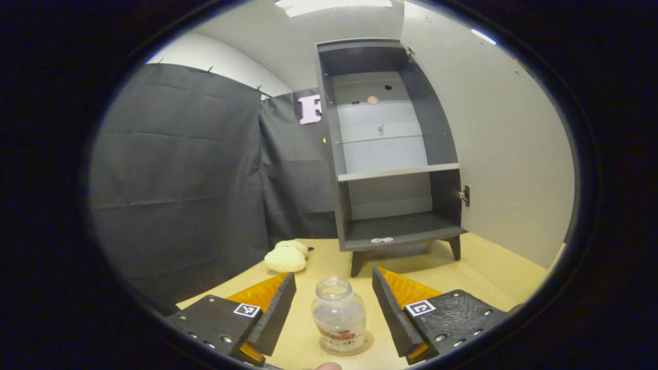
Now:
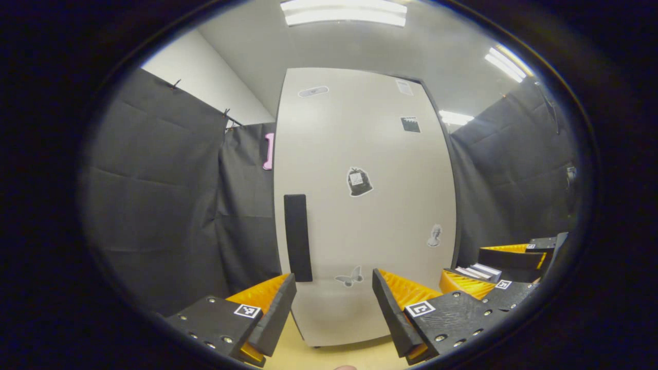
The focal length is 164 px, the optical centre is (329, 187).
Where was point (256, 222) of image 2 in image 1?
[300, 165]
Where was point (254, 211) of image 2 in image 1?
[296, 156]
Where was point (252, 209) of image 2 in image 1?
[294, 155]
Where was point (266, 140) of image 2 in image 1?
[299, 103]
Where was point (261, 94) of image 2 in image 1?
[281, 74]
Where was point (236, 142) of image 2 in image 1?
[273, 108]
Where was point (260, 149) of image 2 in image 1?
[295, 110]
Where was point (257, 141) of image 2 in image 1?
[291, 105]
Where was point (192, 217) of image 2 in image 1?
[238, 166]
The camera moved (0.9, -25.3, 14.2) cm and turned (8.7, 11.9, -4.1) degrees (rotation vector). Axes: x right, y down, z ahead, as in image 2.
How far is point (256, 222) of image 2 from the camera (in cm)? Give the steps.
In image 1: (300, 165)
Lens distortion: too large to triangulate
Estimated depth ≈ 87.3 cm
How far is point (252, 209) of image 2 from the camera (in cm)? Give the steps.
In image 1: (294, 155)
Lens distortion: too large to triangulate
Estimated depth ≈ 89.5 cm
